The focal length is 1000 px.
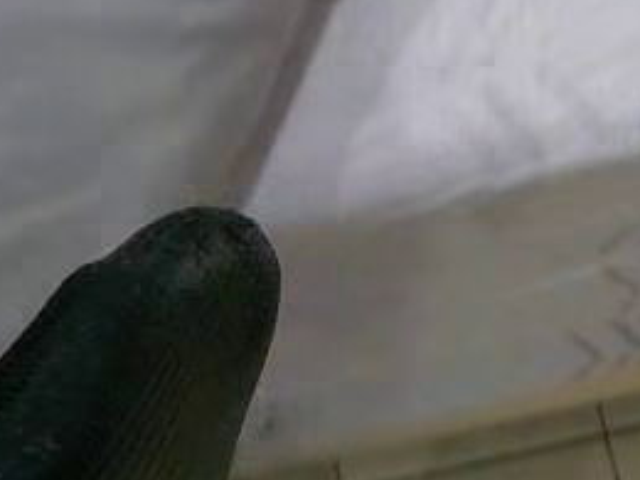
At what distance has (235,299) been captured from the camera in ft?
0.320

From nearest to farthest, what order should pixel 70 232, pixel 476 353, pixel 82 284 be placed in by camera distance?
pixel 82 284, pixel 70 232, pixel 476 353

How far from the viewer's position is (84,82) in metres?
0.250

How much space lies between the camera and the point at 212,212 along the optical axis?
107mm

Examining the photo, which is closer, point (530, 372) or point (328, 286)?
point (328, 286)

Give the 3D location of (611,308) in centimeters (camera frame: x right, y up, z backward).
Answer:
(11.4, -2.8, -38.3)

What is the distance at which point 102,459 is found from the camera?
68mm

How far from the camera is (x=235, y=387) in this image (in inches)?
3.81

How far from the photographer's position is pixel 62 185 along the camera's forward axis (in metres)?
0.248

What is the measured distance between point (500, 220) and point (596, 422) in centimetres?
41.9

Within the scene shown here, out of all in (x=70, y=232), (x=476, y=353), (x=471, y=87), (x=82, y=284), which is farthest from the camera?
(x=476, y=353)

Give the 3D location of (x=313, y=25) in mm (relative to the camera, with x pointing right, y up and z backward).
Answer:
(-1, 60, -283)

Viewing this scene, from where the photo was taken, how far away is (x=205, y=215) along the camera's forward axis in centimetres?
10.6

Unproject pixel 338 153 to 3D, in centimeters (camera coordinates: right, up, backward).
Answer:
(0.6, 2.4, -28.4)

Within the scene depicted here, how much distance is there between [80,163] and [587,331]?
0.227 m

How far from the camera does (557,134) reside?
29.2cm

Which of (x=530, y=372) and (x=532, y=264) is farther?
(x=530, y=372)

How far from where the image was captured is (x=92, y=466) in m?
0.067

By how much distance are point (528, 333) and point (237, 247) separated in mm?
302

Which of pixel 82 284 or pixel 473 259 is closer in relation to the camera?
pixel 82 284

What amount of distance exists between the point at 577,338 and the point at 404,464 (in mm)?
310
